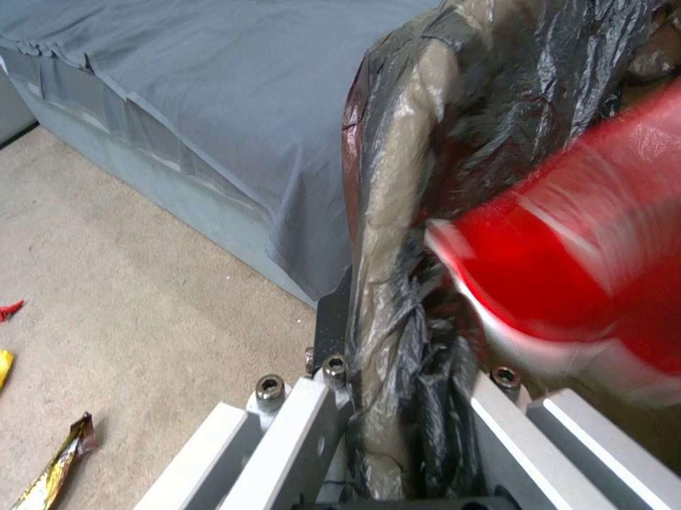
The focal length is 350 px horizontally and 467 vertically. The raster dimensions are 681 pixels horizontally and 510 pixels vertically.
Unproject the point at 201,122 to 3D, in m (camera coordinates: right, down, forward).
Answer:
(-0.187, -0.137, 0.466)

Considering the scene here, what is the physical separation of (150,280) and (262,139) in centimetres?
47.5

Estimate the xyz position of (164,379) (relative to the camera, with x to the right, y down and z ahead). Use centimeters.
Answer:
(-30.8, 16.1, 60.8)

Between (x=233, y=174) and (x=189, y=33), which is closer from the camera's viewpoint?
(x=233, y=174)

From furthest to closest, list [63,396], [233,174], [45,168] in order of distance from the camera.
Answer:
[45,168] → [63,396] → [233,174]

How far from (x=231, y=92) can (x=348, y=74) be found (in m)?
0.162

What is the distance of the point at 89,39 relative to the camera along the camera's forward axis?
0.692 metres

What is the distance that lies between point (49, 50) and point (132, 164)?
0.729 feet

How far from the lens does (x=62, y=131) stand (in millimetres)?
1065

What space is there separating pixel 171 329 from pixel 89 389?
152 mm

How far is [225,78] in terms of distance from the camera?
503 mm

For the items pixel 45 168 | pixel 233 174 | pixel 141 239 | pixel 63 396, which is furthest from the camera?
pixel 45 168

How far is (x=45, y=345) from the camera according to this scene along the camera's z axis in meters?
0.681

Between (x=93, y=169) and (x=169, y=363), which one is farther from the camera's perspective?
(x=93, y=169)

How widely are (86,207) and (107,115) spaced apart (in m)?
0.376

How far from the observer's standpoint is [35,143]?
46.40 inches

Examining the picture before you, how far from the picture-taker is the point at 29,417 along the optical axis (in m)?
0.597

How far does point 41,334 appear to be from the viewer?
2.291ft

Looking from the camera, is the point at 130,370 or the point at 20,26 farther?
the point at 20,26

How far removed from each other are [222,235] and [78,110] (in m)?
0.411

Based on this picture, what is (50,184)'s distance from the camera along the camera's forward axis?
1.015 metres

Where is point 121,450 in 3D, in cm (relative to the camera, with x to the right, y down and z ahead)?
(-34.8, 23.1, 54.9)

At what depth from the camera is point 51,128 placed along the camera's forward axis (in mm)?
1154
